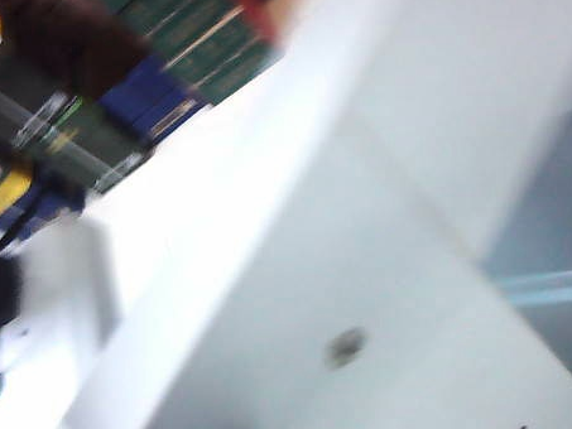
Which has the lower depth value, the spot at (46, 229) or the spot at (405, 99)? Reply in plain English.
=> I'd say the spot at (405, 99).
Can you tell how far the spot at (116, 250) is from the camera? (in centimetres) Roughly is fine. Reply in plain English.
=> It's about 42 cm away.
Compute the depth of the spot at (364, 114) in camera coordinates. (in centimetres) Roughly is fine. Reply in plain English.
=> Depth: 9 cm.
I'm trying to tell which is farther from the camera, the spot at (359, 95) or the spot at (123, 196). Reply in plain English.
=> The spot at (123, 196) is the more distant one.
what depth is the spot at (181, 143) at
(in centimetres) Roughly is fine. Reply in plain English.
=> Maybe 44 cm.
